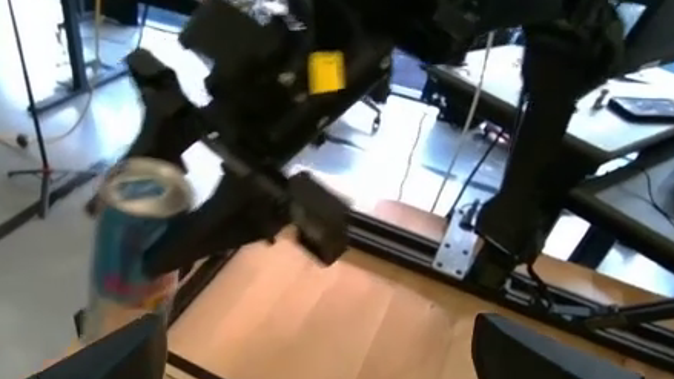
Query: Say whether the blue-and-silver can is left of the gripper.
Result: yes
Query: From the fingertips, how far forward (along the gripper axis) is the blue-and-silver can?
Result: Measured along the approach axis, the fingertips are short of the blue-and-silver can by 173 mm.
